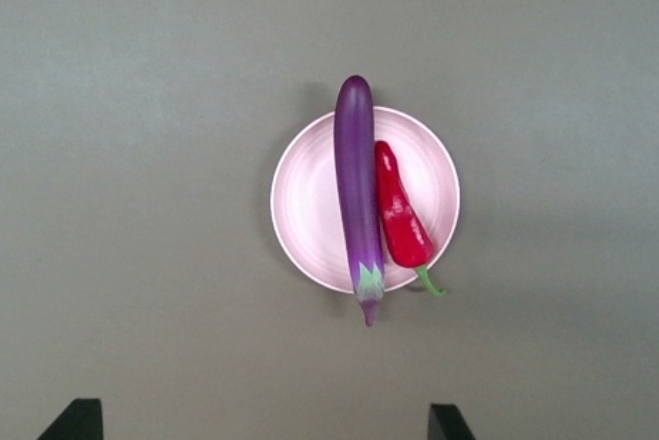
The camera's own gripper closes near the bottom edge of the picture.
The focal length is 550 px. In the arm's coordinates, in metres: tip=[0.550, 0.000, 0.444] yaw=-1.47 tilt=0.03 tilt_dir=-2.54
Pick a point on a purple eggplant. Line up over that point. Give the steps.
Purple eggplant: at (355, 114)
Going straight down, the gripper lands at: (285, 240)
Gap right in the picture ≈ 0.069 m
Gap up in the picture ≈ 0.126 m
Picture right, in the arm's axes = (cos(yaw), sin(yaw)) = (cos(-1.47), sin(-1.47)) = (0.101, -0.995)
Picture up, in the arm's axes = (-sin(yaw), cos(yaw)) = (0.995, 0.101)
Move = gap right × picture right + gap up × picture up = 0.069 × (0.101, -0.995) + 0.126 × (0.995, 0.101) = (0.132, -0.056) m
Target = tip + move = (0.550, 0.000) + (0.132, -0.056) = (0.682, -0.056) m
Distance to move = √(0.132² + (-0.056)²) = 0.143 m
Already lined up (within 0.02 m)? 0.143 ≥ 0.02, so no
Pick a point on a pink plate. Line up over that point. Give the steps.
Pink plate: at (303, 188)
Going straight down, the gripper lands at: (285, 240)
Gap right in the picture ≈ 0.020 m
Gap up in the picture ≈ 0.053 m
Picture right, in the arm's axes = (cos(yaw), sin(yaw)) = (cos(-1.47), sin(-1.47)) = (0.101, -0.995)
Picture up, in the arm's axes = (-sin(yaw), cos(yaw)) = (0.995, 0.101)
Move = gap right × picture right + gap up × picture up = 0.020 × (0.101, -0.995) + 0.053 × (0.995, 0.101) = (0.055, -0.015) m
Target = tip + move = (0.550, 0.000) + (0.055, -0.015) = (0.605, -0.015) m
Distance to move = √(0.055² + (-0.015)²) = 0.057 m
Already lined up (within 0.02 m)? 0.057 ≥ 0.02, so no
